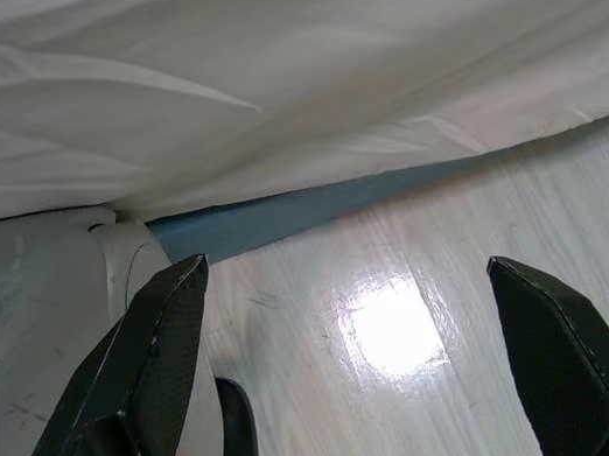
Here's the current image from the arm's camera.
- the glossy pale wood floor at (x=405, y=332) range from camera: 49.6 cm.
- distance between the glossy pale wood floor at (x=405, y=332) and the surface at (x=125, y=74): 43.5 cm.
- viewer distance to the surface at (x=456, y=455): 47.7 cm.
- farther target (the surface at (x=125, y=74), the surface at (x=543, y=358)): The surface at (x=125, y=74).
- farther target (the surface at (x=490, y=413), the surface at (x=203, y=91)): The surface at (x=490, y=413).
- lens-to-surface at (x=441, y=207) distance: 52.4 cm.
